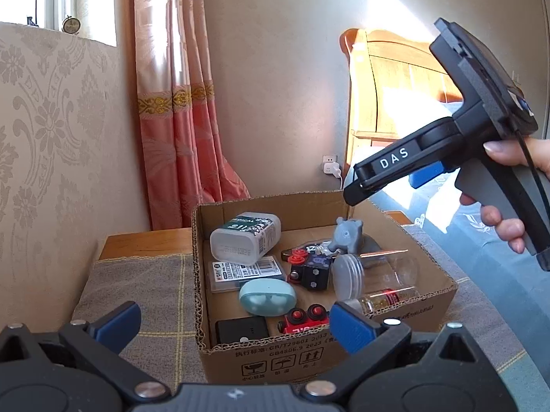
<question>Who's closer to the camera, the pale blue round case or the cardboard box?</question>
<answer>The cardboard box</answer>
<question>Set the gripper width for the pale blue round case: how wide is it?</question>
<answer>Roughly 0.058 meters</answer>
